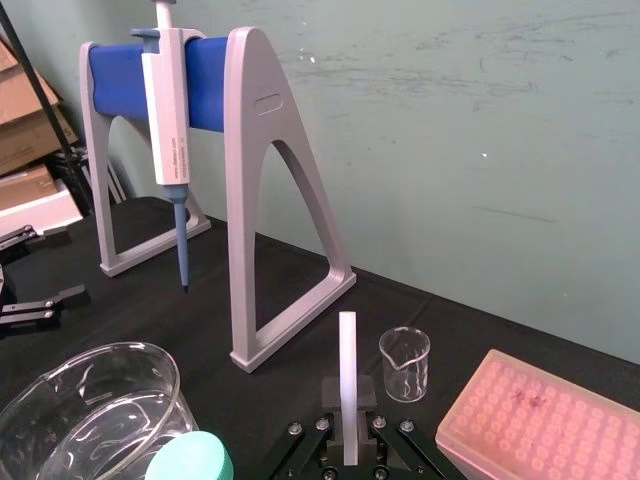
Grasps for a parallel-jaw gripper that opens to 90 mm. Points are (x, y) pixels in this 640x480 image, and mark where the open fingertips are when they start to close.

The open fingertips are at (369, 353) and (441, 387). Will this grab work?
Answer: Yes

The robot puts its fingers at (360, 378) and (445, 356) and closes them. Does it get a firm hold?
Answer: Yes

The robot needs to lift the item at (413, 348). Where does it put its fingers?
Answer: [[367, 368], [442, 372]]

